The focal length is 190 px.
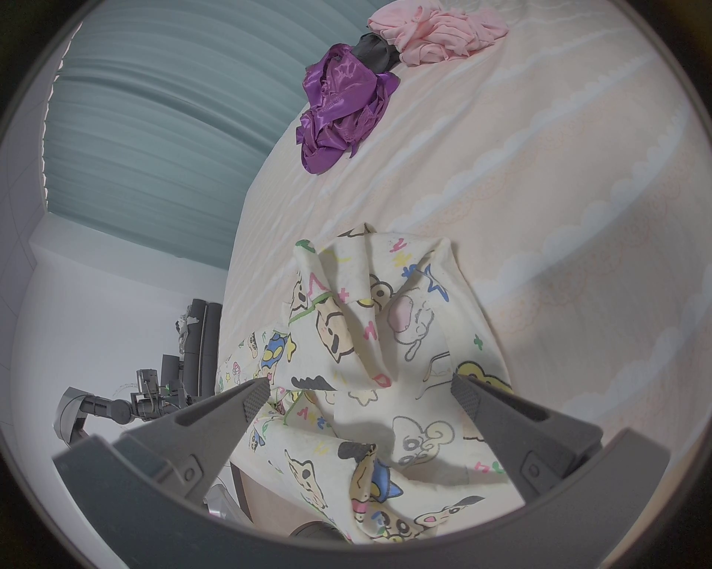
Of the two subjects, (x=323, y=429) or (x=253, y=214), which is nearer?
(x=323, y=429)

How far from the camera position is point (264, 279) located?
347 millimetres

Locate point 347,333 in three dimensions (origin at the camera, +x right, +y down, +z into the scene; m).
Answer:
(-0.004, 0.027, 0.103)

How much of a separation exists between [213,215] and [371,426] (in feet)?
6.919

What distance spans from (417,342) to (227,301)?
2.352ft

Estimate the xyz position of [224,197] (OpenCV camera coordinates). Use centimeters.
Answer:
(-117.4, -78.5, 142.0)

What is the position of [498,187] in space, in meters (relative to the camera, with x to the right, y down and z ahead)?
(0.091, -0.062, 0.096)

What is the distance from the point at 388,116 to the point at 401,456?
0.352 meters

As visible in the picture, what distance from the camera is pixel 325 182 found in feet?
0.893

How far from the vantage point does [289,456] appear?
0.102 m

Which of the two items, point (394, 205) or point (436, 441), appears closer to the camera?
point (436, 441)

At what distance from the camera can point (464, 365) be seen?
90mm

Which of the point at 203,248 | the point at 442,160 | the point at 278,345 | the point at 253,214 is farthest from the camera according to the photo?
the point at 203,248

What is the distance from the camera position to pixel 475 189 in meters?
0.108

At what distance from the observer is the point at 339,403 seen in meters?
0.144

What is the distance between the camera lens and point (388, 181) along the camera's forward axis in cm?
17.2

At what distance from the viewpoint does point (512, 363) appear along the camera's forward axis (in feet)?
0.243

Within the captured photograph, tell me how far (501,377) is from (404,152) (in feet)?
0.656

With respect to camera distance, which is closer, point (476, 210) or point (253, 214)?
point (476, 210)

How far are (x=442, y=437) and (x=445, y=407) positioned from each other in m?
0.018

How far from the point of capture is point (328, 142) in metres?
0.233

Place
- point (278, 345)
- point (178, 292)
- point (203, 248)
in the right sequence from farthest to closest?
point (203, 248), point (178, 292), point (278, 345)

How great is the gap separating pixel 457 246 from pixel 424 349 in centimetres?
6.7
